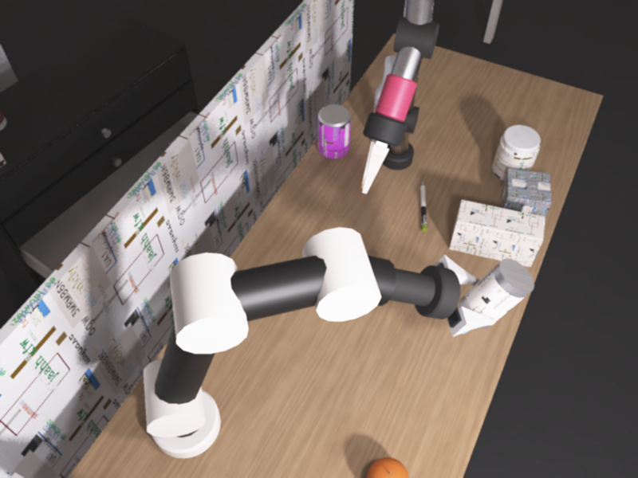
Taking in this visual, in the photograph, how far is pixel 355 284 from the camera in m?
0.82

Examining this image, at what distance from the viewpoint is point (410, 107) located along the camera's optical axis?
1338 mm

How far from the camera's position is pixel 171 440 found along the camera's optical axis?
41.56 inches

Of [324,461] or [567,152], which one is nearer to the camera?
[324,461]

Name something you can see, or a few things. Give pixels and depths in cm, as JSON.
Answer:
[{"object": "box", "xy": [526, 192], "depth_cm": 134.1}, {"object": "jar", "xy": [516, 150], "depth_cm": 136.6}]

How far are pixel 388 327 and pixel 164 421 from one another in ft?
1.54

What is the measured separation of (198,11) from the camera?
301.8cm

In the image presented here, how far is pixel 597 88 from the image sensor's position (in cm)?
267.4

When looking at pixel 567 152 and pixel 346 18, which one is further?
pixel 346 18

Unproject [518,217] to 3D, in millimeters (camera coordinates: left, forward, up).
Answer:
(-401, 1263, 42)

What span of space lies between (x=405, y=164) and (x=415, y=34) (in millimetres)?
447

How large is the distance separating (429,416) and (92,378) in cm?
66.9

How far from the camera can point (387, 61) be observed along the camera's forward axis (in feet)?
4.42

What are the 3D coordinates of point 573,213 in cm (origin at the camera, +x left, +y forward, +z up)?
(-91.3, 226.2, 9.0)

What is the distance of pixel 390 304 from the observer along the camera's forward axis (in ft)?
4.11

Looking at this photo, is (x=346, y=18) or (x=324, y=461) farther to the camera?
(x=346, y=18)

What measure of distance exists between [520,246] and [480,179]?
0.25m

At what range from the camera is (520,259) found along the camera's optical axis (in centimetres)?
129.4
